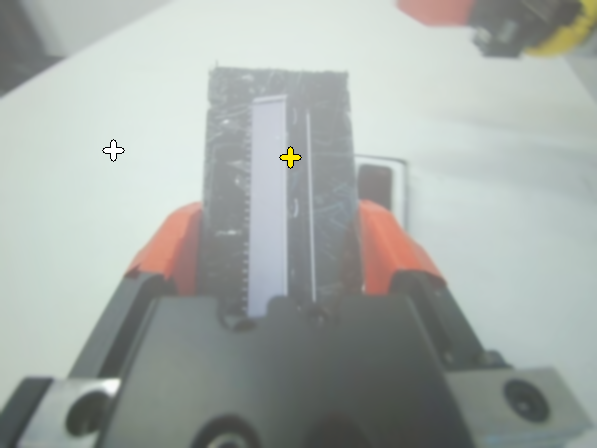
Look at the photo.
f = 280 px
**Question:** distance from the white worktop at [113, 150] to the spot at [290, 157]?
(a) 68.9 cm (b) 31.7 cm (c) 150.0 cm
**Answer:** b

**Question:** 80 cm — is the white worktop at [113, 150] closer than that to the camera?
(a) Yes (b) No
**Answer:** a

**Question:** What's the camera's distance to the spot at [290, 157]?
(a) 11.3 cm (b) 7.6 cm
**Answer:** a

